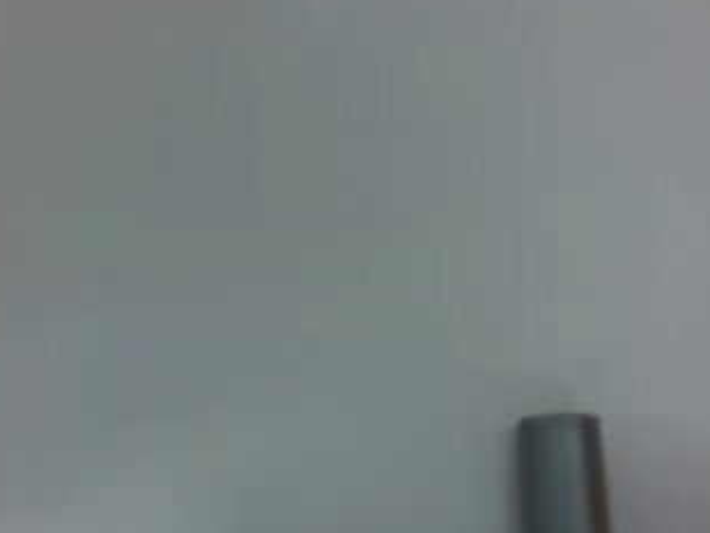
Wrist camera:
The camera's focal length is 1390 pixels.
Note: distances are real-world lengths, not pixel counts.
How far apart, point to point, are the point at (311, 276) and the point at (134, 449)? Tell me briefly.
approx 0.039 m

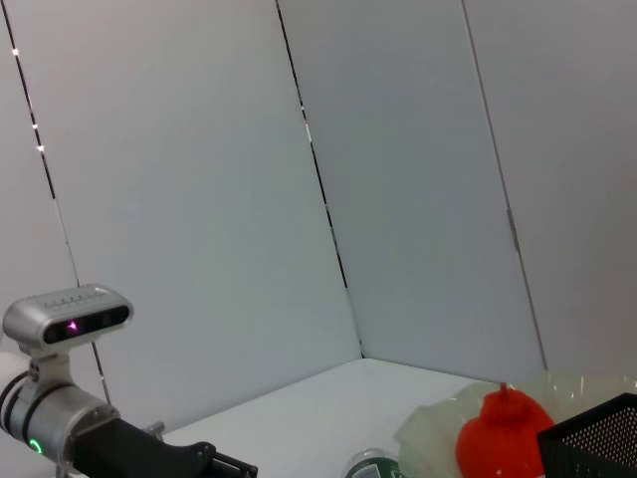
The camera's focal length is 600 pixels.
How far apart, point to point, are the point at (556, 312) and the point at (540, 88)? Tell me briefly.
approx 0.233 m

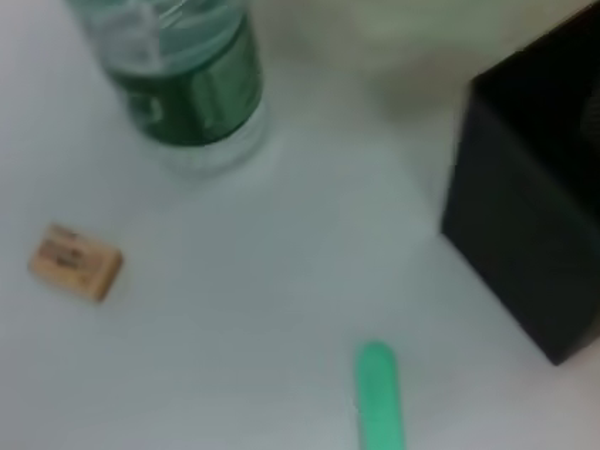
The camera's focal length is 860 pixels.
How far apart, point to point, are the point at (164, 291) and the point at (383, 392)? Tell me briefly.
approx 0.099 m

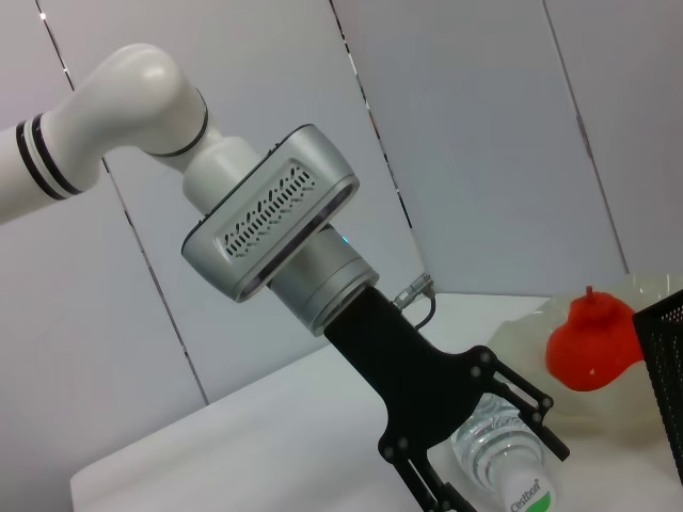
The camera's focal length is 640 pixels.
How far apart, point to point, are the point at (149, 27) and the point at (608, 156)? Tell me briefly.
approx 0.646 m

